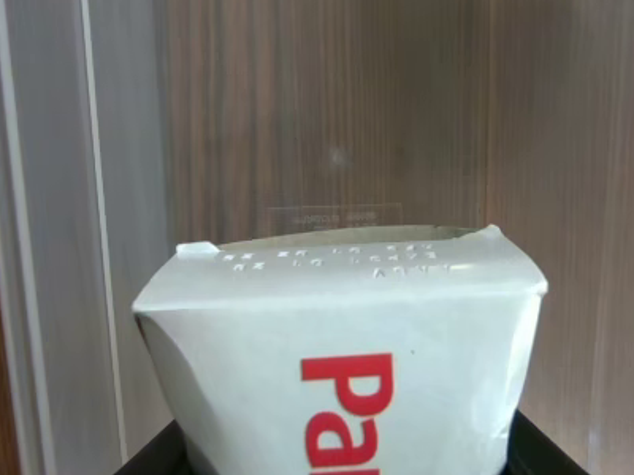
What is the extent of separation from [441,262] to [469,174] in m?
0.129

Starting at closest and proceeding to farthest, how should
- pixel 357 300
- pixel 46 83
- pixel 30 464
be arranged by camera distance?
pixel 357 300
pixel 46 83
pixel 30 464

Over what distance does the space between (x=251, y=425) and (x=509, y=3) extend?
0.176 metres

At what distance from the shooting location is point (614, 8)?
0.185 metres

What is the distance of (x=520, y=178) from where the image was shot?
19.2 cm

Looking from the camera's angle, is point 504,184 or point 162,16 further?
point 504,184

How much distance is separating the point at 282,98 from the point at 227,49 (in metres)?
0.024

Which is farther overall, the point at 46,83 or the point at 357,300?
the point at 46,83

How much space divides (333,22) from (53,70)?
9.2cm

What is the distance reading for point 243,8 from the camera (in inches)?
6.78

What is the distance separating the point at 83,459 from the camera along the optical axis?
193 millimetres

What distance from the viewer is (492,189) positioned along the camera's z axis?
19.2 cm

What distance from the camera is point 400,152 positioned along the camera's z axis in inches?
7.31

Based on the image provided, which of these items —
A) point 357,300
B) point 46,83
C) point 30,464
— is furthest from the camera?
point 30,464

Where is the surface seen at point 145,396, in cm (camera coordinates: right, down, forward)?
(-6.1, 5.7, 19.1)

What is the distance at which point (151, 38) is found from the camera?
17.0cm

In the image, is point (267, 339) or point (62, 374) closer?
point (267, 339)

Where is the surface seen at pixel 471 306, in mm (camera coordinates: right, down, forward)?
(20, 9, 65)

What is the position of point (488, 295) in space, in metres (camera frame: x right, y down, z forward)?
(0.022, 0.007, 0.064)

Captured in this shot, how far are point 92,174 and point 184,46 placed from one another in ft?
0.172

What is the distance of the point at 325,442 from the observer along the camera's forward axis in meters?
0.067

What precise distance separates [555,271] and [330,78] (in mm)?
117

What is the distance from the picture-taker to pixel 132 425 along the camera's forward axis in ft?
0.631
